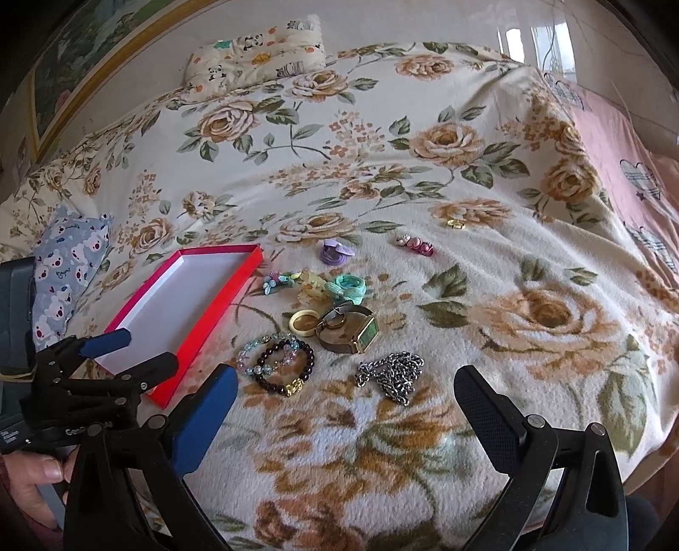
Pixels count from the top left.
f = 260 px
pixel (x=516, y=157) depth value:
45.9 cm.
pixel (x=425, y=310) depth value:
25.8 cm.
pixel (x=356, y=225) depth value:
42.9 cm.
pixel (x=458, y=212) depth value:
40.8 cm.
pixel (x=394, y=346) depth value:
23.4 cm.
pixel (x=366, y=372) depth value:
21.5 cm.
